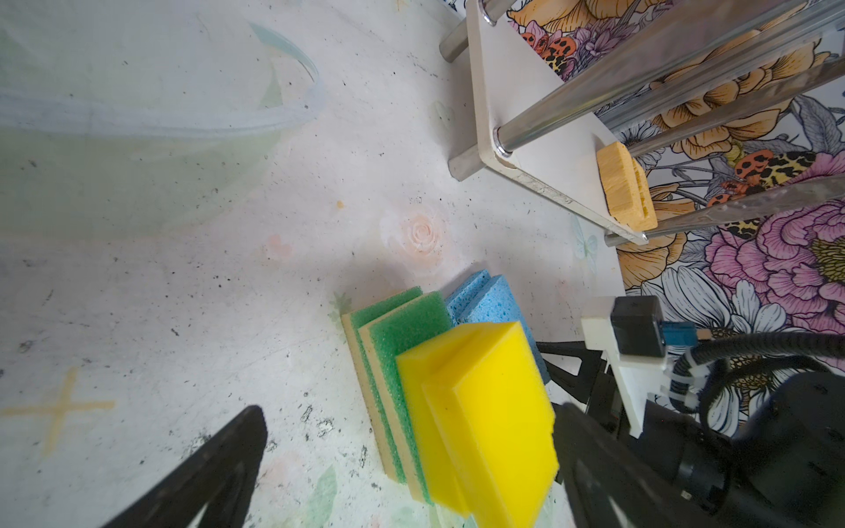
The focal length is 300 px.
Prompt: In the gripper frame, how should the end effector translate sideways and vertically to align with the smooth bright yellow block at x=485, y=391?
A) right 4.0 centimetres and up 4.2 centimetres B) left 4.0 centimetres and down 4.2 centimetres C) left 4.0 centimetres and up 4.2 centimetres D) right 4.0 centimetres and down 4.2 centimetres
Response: D

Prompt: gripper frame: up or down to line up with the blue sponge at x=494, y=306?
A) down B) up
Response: A

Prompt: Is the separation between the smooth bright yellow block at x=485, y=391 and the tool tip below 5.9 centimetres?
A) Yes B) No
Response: B

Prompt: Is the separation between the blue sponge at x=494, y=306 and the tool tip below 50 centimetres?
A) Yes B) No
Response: A

